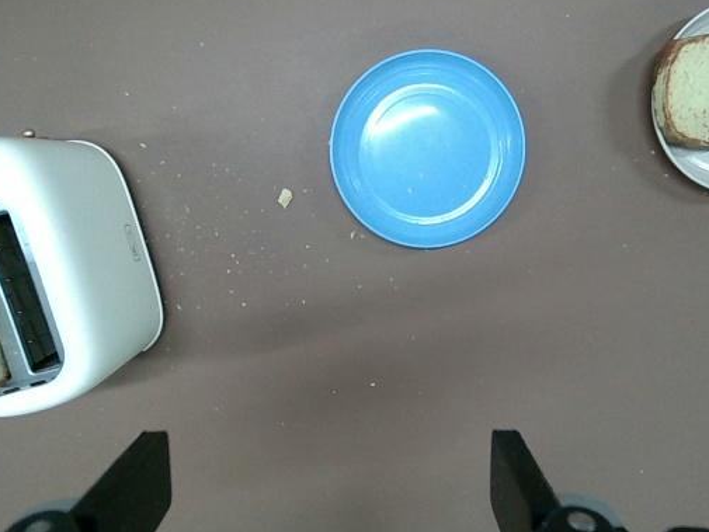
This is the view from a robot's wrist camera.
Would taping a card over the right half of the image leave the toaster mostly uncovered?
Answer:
yes
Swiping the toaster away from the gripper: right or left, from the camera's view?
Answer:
left
